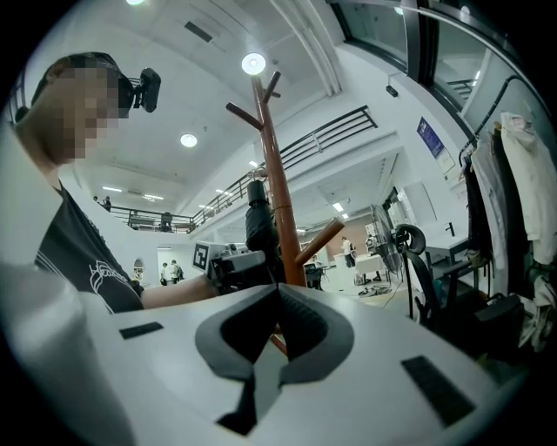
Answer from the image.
<question>Determine whether point (179, 157) or point (399, 221) is closer to the camera.</question>
<answer>point (399, 221)</answer>
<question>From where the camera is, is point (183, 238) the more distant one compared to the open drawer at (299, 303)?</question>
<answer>no open drawer in this image</answer>
<question>How far does the pole at (274, 190) lie from the point of view of this shot, in centimetres? Roughly is fine. Digits only.</question>
<answer>22</answer>
